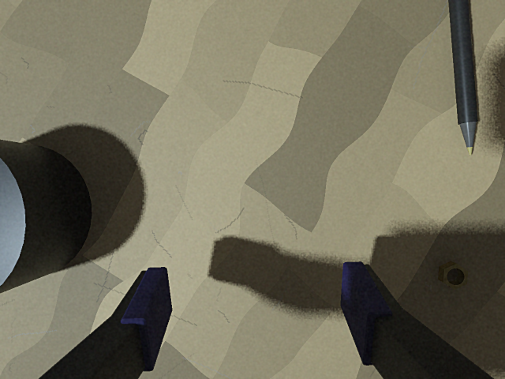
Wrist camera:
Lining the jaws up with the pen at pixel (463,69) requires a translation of 8.5 cm right and 7.6 cm up.
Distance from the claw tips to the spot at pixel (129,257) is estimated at 6.6 cm.
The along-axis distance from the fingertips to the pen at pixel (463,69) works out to 4.0 cm.
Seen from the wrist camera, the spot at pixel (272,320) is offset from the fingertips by 0.8 cm right.
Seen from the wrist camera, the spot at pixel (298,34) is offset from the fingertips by 2.0 cm right.
